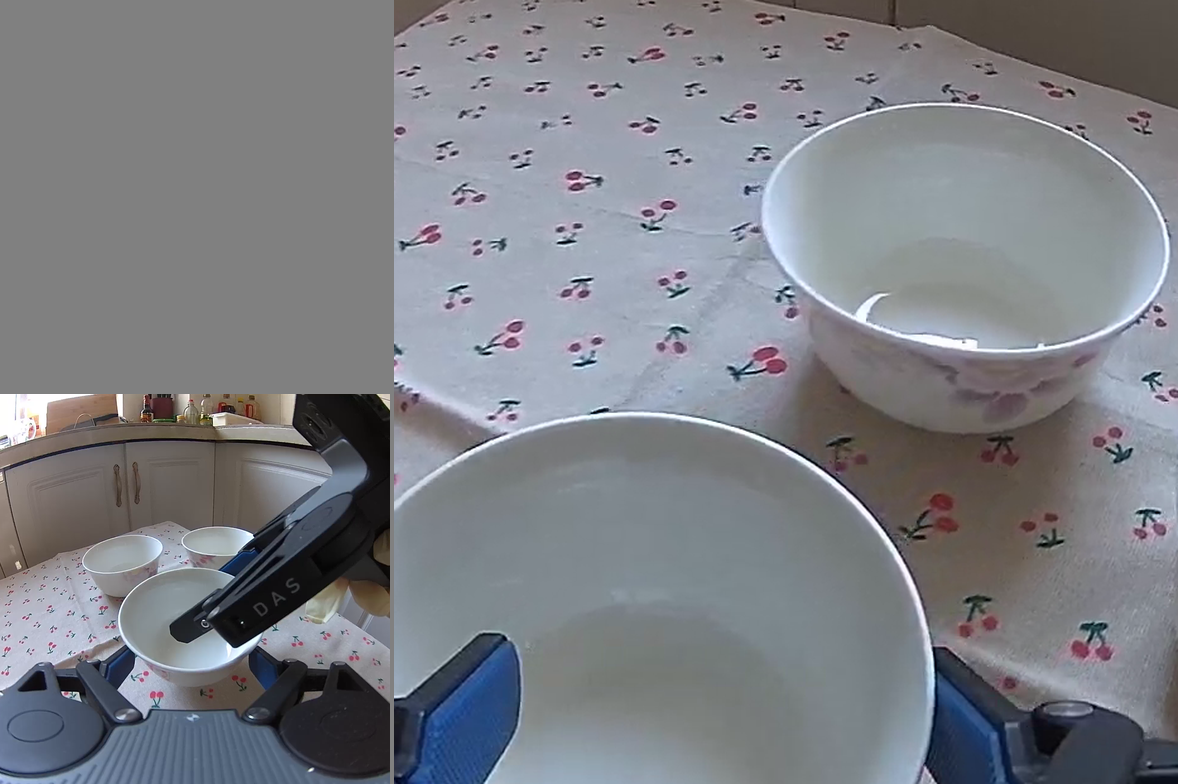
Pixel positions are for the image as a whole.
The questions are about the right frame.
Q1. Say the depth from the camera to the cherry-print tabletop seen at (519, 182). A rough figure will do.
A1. Close to 14 inches.

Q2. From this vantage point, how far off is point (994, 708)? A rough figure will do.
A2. It's roughly 4 inches from the lens.

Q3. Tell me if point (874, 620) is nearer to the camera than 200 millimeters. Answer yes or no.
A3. yes

